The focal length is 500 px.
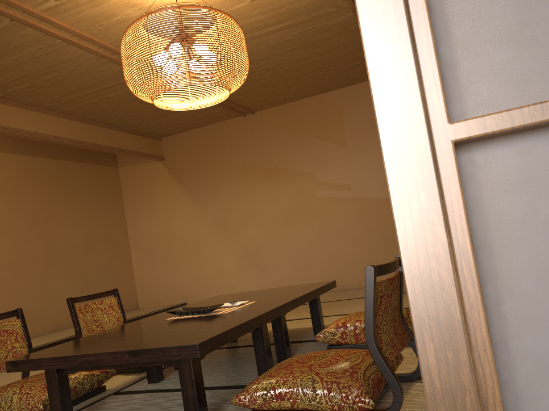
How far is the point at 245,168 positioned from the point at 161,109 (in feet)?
4.62

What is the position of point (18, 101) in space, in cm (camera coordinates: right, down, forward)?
(-254, -103, 500)

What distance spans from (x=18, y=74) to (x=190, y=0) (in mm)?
1811

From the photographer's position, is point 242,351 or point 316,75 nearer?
point 242,351

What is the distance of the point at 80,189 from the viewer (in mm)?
6784

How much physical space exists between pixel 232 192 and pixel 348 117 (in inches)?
73.1

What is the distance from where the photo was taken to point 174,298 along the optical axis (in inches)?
284

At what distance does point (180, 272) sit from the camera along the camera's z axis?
7191 millimetres

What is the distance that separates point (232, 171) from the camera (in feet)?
22.7

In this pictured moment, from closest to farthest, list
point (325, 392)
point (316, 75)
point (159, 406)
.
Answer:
point (325, 392) → point (159, 406) → point (316, 75)

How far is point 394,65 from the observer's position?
26 cm

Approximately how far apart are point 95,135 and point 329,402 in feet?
16.6

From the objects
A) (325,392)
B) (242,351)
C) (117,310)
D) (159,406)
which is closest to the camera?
(325,392)

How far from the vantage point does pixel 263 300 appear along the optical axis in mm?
3041

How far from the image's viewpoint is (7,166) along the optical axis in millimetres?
5767

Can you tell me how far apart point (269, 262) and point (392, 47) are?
6.48 meters

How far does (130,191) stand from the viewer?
297 inches

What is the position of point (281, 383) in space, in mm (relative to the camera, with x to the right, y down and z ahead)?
(27, 687, 1926)

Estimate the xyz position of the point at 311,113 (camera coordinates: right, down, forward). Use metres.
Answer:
(0.47, -1.18, 6.51)

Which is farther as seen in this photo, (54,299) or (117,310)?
(54,299)

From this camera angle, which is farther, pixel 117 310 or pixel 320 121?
pixel 320 121

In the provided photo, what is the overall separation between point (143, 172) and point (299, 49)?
3.53 metres

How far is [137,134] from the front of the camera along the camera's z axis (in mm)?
6821
